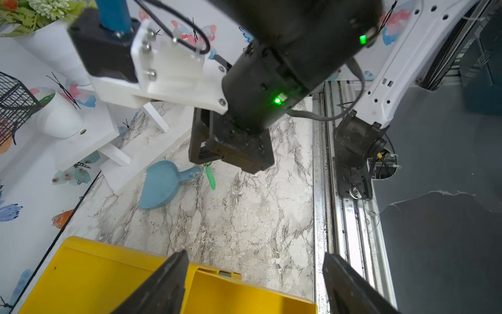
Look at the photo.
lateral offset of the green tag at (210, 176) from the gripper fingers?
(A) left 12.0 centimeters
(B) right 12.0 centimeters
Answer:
(A) left 12.0 centimeters
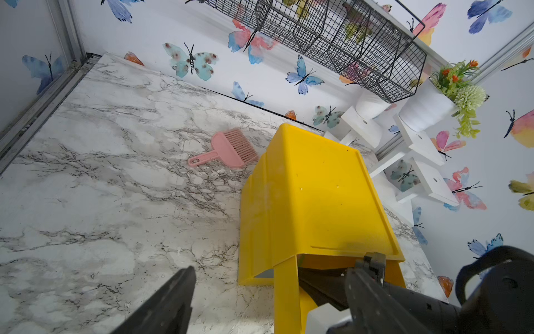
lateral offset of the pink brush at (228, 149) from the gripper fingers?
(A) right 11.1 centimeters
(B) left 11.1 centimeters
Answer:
(B) left 11.1 centimeters
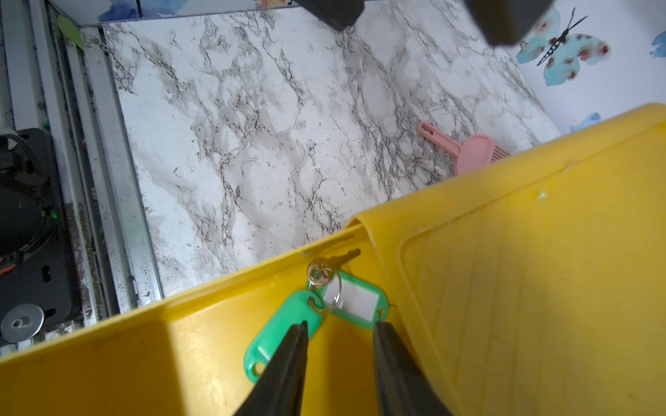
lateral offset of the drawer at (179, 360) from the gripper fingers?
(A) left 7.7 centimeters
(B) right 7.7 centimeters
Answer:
(A) left 7.7 centimeters
